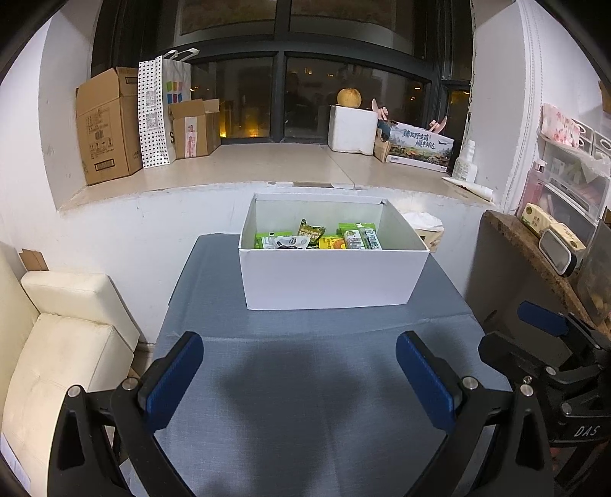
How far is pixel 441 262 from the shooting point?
2.223ft

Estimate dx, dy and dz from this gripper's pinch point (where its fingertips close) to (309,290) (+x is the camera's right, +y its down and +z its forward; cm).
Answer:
(1.1, 0.3, 21.9)

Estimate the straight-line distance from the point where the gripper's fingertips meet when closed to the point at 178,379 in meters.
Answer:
0.07

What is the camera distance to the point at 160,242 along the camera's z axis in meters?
0.54

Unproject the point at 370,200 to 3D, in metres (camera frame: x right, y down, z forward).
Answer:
(0.148, -0.139, 0.478)

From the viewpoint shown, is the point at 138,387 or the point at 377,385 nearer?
the point at 138,387

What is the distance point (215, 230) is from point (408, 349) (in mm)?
531

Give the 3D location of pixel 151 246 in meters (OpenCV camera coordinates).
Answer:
(-0.409, -0.050, 0.545)

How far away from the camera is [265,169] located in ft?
1.86

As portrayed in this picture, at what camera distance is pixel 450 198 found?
537 millimetres

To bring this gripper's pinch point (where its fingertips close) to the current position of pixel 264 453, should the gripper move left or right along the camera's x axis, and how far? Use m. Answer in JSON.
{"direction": "left", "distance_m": 0.041}

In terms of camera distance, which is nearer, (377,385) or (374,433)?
(374,433)

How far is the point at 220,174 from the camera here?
529mm

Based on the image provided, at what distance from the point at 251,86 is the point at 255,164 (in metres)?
0.49

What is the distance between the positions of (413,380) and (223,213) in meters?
0.52

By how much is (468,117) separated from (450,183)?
0.32 meters

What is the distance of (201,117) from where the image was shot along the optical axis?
613mm

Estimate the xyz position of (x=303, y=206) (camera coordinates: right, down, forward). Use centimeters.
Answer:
(0.5, -12.2, 47.8)

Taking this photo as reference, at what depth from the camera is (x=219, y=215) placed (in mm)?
519

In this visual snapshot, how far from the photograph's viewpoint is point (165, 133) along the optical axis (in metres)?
0.58

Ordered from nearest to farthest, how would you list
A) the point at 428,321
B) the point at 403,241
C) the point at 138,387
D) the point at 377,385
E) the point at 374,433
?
the point at 138,387 < the point at 374,433 < the point at 377,385 < the point at 428,321 < the point at 403,241

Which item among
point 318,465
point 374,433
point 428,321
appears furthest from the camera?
point 428,321

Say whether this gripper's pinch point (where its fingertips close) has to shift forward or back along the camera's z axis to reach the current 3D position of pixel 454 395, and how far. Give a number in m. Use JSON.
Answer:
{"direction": "back", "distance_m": 0.072}

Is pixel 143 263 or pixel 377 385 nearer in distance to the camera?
pixel 377 385

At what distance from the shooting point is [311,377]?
0.28 metres

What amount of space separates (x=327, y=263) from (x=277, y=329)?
12.4 cm

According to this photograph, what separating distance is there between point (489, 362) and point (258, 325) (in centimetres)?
31.0
